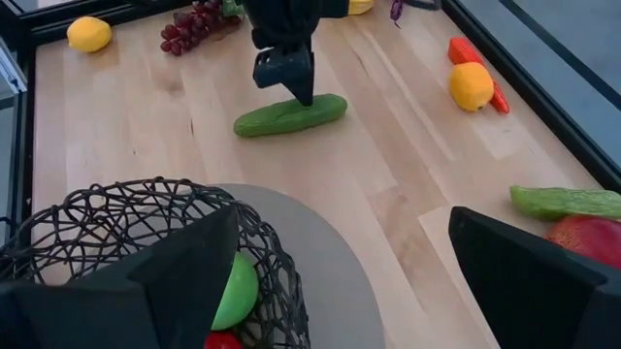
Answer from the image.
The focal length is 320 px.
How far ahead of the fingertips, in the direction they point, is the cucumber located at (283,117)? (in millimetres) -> 339 mm
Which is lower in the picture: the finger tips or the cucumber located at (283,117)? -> The finger tips
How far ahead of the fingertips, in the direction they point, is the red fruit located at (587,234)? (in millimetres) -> 176 mm
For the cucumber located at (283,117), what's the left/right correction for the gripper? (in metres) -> 0.046 m to the left
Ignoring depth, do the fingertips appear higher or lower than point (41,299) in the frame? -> Higher
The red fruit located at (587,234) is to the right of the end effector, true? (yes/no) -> Yes
